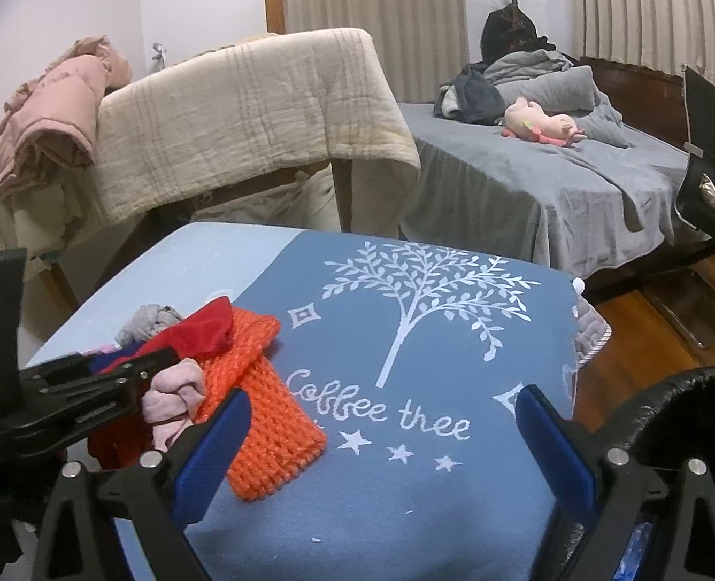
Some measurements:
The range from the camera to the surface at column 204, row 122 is 51.0cm.
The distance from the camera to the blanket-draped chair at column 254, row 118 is 53.2cm.
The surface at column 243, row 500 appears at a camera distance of 15.8cm.
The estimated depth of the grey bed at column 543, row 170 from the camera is 69.0cm.
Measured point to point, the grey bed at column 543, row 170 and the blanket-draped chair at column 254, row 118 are 67.5cm apart.
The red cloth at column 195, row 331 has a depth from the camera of 22.2cm.
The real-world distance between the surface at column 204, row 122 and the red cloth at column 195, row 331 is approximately 47.9cm.
